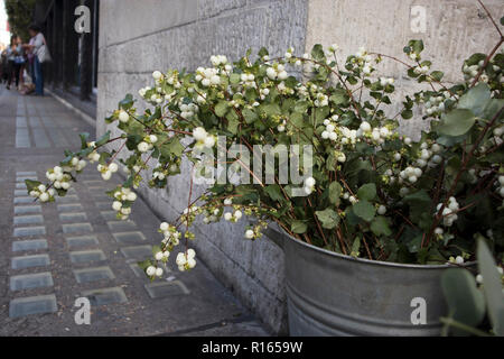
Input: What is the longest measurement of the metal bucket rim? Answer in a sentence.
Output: Lengthwise, the metal bucket rim comes in at around 0.33 m.
